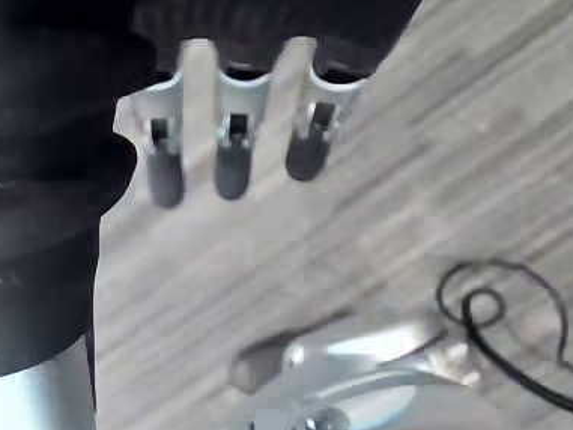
Question: Does the point at [442, 104] lie farther from the camera than the point at [310, 164]? Answer in JSON.
Answer: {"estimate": true}

Question: Does the point at [363, 63] lie farther from the camera than the point at [239, 109]? Answer in JSON.
Answer: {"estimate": false}

Question: If I'm looking through this camera, how far away is the point at [435, 271]? Measure in meters. Answer in JSON.
Answer: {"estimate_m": 0.60}

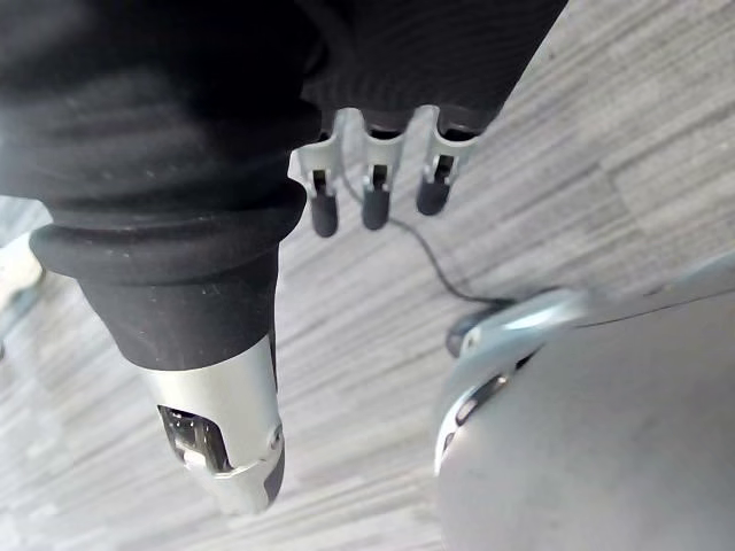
Question: Does the point at [134, 436] lie farther from the camera than the point at [585, 280]? Answer in JSON.
Answer: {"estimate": true}

Question: Does the point at [557, 458] lie farther from the camera than the point at [513, 168]? Answer in JSON.
Answer: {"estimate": false}

Question: If I'm looking through this camera, how far away is the point at [341, 455]? Measure in meters. Answer in JSON.
Answer: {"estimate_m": 0.63}

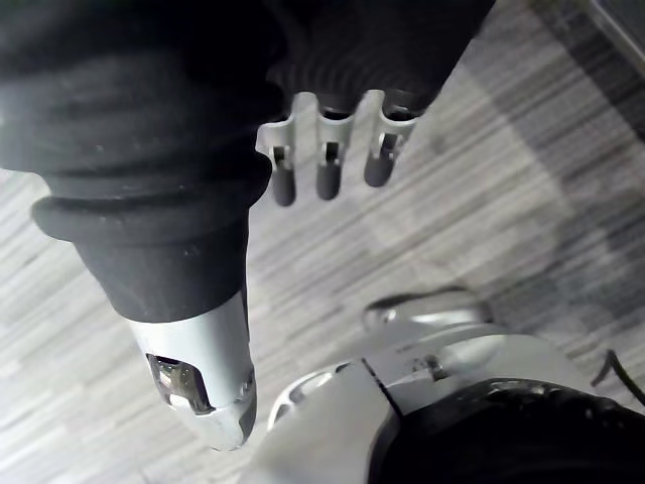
Question: Does the point at [566, 108] lie farther from the camera than the point at [358, 54]? Answer in JSON.
Answer: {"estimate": true}

Question: Does the point at [114, 85] lie farther from the camera than the point at [369, 465]? Answer in JSON.
Answer: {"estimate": false}

Question: If I'm looking through this camera, how far away is the point at [173, 260]? Measure in meters. Answer in JSON.
Answer: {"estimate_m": 0.06}

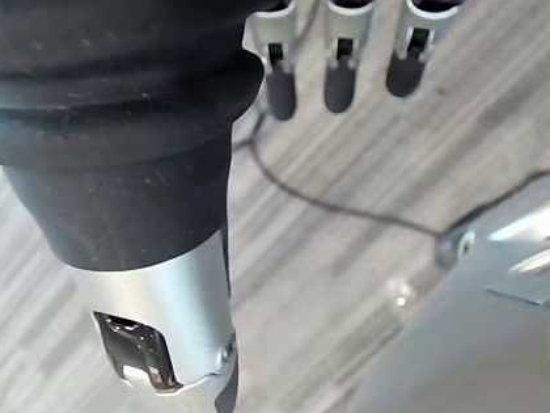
Question: Does the point at [384, 255] lie farther from the camera than the point at [203, 180]? Answer in JSON.
Answer: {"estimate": true}

Question: Does the point at [329, 314] lie farther from the camera than the point at [511, 169]? Answer in JSON.
Answer: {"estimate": true}

Question: If I'm looking through this camera, how far away is the point at [443, 72]? Measure in meters. Answer in JSON.
Answer: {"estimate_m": 0.50}

